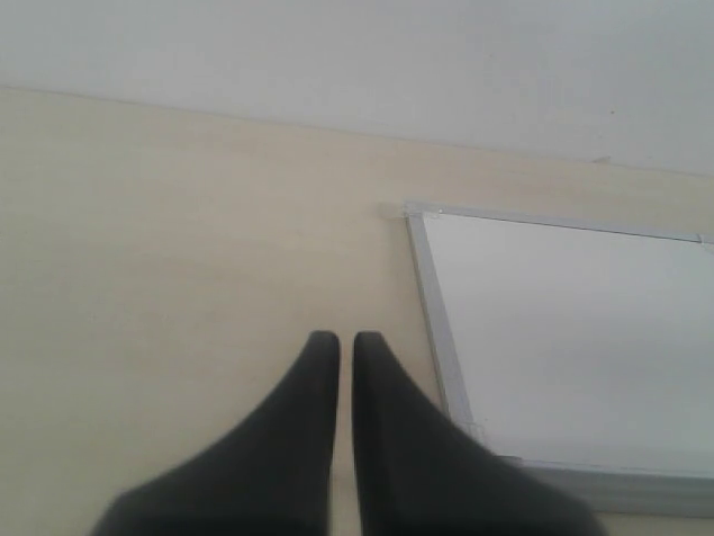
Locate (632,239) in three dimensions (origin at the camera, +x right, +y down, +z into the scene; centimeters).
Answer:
(26.5, -2.8, 53.6)

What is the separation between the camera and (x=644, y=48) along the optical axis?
588 mm

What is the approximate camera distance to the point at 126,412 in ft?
1.034

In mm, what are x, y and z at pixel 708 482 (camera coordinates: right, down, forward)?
(204, 124, 329)

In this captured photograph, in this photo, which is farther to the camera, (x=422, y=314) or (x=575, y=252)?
(x=575, y=252)

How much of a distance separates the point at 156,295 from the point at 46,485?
14.4 centimetres

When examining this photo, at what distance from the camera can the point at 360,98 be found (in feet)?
2.040

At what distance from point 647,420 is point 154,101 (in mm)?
568

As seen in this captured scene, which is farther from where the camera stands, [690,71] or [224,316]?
[690,71]

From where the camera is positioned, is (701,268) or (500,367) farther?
(701,268)

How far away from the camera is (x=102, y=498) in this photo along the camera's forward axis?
277 millimetres

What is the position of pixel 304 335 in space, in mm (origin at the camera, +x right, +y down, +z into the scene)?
(-36, 46, 380)

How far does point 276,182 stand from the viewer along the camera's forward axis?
0.534 meters

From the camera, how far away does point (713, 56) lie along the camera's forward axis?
1.944 ft

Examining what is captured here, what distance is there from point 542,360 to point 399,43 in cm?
36.9

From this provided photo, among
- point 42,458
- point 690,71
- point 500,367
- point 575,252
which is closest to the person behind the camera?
point 42,458

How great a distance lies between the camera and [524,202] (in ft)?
1.862

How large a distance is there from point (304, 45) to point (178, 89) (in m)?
0.152

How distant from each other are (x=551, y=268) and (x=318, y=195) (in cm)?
22.1

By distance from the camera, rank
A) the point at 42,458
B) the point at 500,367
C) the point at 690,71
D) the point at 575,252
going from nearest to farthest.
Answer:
the point at 42,458 → the point at 500,367 → the point at 575,252 → the point at 690,71

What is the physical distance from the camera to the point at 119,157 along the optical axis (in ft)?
1.741

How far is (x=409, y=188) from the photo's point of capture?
55.9 centimetres

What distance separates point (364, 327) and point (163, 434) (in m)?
0.149
